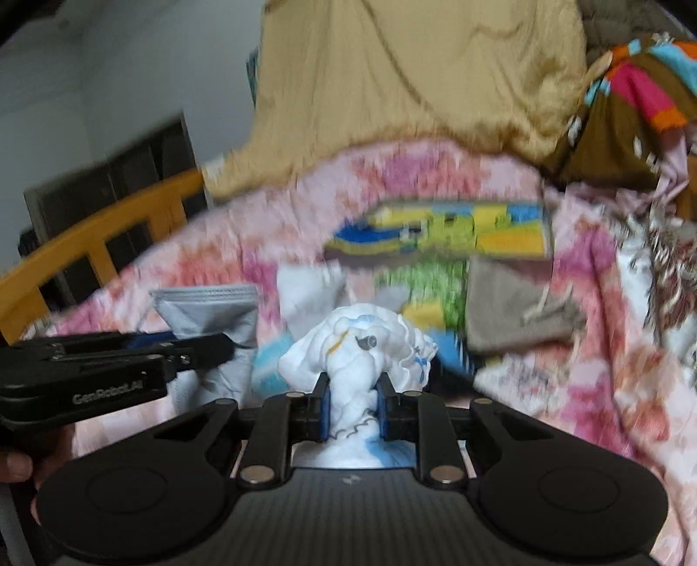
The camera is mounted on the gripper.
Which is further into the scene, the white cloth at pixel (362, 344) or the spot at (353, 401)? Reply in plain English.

Looks like the white cloth at pixel (362, 344).

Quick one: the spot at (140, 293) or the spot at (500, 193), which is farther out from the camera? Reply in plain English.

It's the spot at (500, 193).

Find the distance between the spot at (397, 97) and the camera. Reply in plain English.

About 0.806 meters.

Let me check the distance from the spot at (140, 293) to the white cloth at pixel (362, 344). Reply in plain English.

Approximately 0.432 meters.

